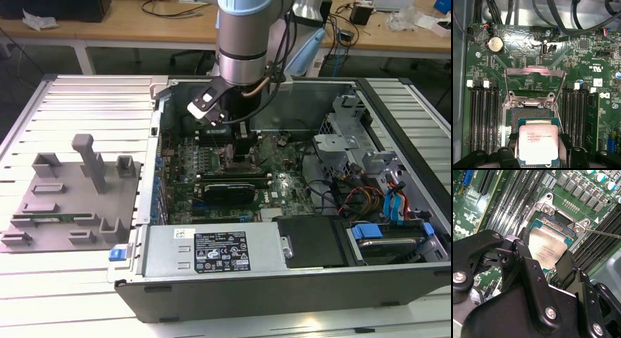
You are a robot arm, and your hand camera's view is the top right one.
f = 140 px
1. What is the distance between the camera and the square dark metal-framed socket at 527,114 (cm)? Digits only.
18.7
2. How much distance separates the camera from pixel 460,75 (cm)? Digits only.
17.8
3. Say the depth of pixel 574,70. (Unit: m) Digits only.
0.199
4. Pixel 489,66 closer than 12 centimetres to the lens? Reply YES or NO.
NO.
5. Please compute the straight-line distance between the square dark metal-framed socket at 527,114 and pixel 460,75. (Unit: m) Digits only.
0.103
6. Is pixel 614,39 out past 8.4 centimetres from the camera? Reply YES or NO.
YES.
